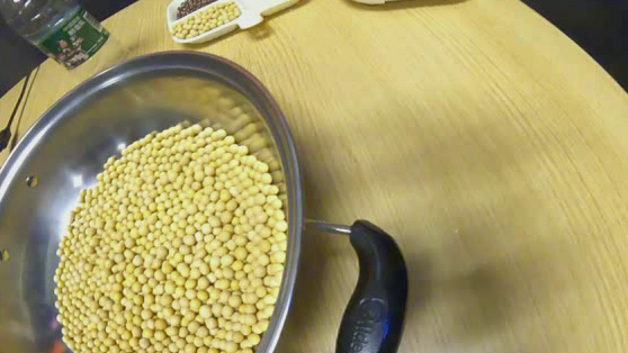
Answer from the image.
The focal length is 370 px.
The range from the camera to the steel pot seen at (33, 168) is 0.22 meters.
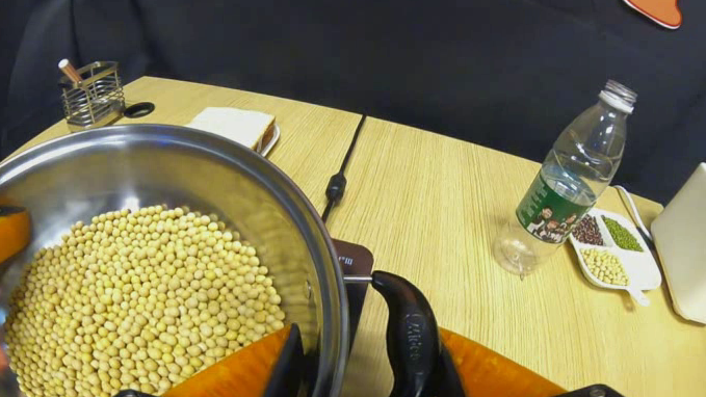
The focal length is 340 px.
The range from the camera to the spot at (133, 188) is 0.23 meters.
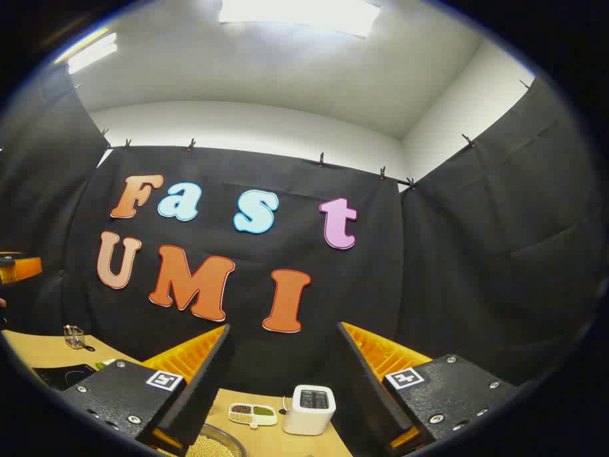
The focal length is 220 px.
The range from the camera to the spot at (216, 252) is 0.83 meters.
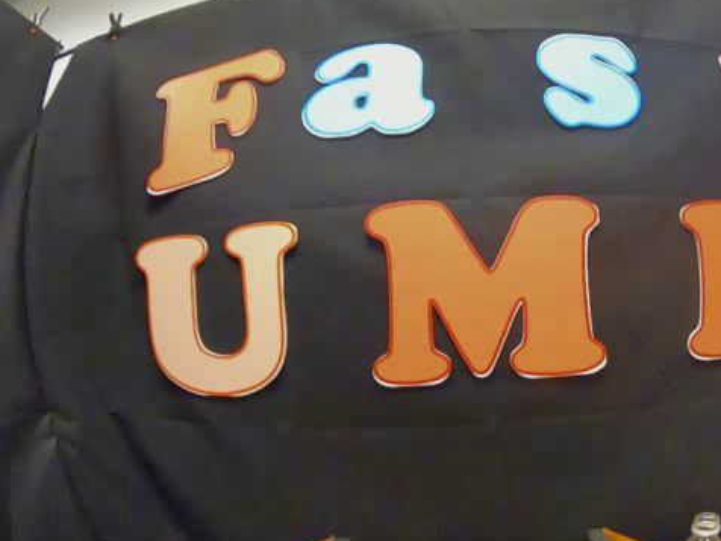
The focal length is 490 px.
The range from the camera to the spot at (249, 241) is 0.77 meters.
